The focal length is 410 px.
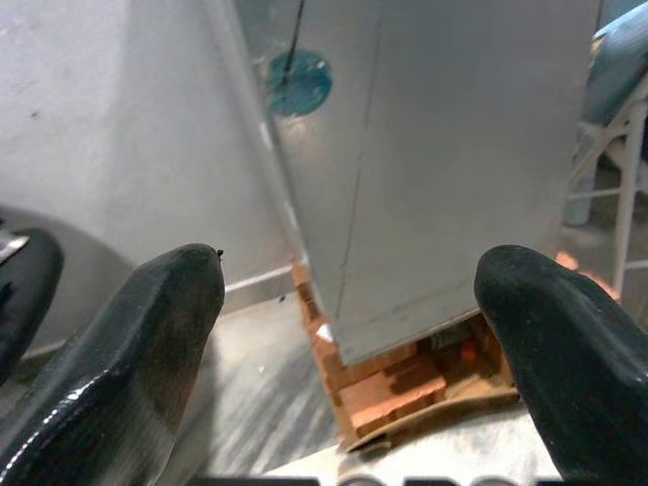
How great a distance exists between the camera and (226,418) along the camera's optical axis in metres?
0.936

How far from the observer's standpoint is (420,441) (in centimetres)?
81.8

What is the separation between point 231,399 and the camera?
96.9 centimetres

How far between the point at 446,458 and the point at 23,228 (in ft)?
3.331

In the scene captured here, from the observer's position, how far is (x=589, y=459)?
65 mm

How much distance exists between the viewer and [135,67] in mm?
825

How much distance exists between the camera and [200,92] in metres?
0.875

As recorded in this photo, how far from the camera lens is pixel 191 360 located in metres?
0.083

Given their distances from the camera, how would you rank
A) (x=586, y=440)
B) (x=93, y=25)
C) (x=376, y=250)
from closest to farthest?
(x=586, y=440) < (x=376, y=250) < (x=93, y=25)

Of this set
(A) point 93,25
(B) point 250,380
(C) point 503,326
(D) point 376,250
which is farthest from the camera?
(B) point 250,380

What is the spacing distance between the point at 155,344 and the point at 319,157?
1.488 feet

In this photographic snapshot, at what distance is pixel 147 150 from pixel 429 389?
78.6cm

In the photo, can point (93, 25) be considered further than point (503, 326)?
Yes

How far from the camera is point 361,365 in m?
0.849

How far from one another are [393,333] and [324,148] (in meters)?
0.383

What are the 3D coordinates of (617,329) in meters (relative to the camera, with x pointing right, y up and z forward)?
(0.044, -0.013, 0.062)

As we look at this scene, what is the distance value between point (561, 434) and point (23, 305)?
2.979 ft

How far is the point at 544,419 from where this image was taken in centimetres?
7.5

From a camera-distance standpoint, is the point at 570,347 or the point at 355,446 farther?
the point at 355,446

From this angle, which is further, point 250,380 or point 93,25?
point 250,380

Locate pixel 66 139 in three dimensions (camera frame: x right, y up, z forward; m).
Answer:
(-0.539, 0.217, 0.851)

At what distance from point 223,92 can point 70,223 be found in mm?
459

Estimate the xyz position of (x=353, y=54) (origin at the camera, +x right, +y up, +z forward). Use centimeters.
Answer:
(3.0, 20.5, 44.4)
